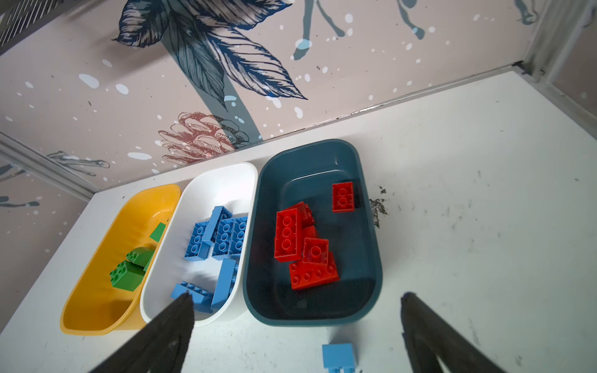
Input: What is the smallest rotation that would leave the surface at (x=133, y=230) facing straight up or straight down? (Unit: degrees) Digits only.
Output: 84
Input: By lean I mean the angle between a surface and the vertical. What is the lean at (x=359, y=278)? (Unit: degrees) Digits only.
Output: 86
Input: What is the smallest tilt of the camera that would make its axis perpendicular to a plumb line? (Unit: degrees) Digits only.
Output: 49
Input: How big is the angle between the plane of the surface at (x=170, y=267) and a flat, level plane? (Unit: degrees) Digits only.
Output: 83
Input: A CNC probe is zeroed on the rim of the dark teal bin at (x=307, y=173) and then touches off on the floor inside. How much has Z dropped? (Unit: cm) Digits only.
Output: 6.3
